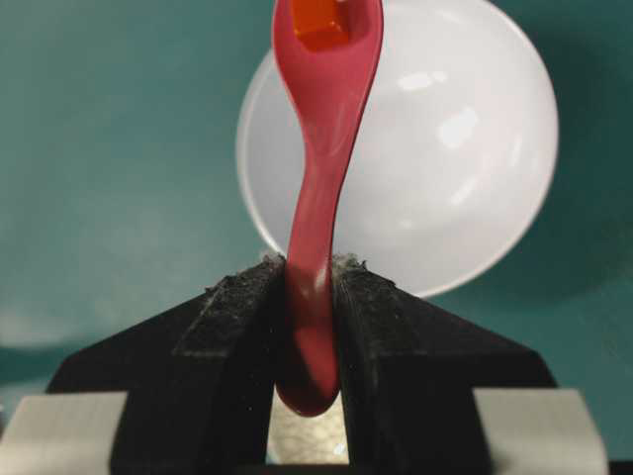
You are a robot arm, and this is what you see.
- point column 506, row 246/the white bowl at column 465, row 149 farther from lens: white bowl at column 465, row 149
- farther from viewpoint point column 471, row 44 vs the pink spoon at column 318, row 149: point column 471, row 44
- measured depth of point column 457, row 147 (millimeters): 338
- farther from lens, point column 273, row 78 or point column 173, row 101: point column 173, row 101
- farther item, point column 490, row 55 vs point column 170, row 246: point column 170, row 246
